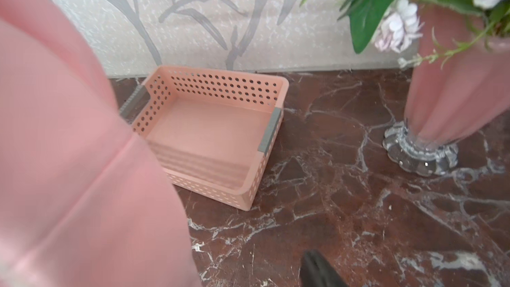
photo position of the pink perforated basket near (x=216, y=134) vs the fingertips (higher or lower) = higher
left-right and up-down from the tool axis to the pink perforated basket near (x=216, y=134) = left: 0.040 m and down: 0.126 m
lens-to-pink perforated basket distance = 0.455 m
